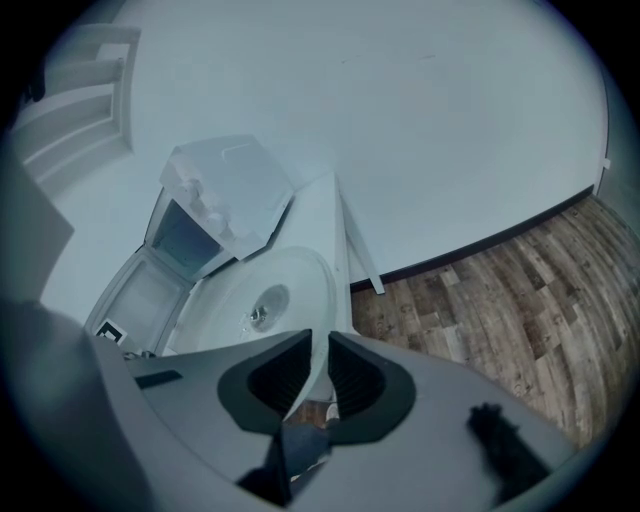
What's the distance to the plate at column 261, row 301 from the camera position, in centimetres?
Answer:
Along the camera's viewing axis, the plate at column 261, row 301 is 19.4 centimetres out.
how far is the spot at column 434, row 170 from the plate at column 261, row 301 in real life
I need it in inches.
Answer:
The estimated distance from the spot at column 434, row 170 to the plate at column 261, row 301 is 27.0 inches.
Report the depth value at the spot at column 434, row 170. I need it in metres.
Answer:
The range from the camera to the spot at column 434, row 170 is 0.446 metres.
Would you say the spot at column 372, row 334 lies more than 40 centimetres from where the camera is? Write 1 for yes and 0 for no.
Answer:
1
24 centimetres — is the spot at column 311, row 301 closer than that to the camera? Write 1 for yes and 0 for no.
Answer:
1
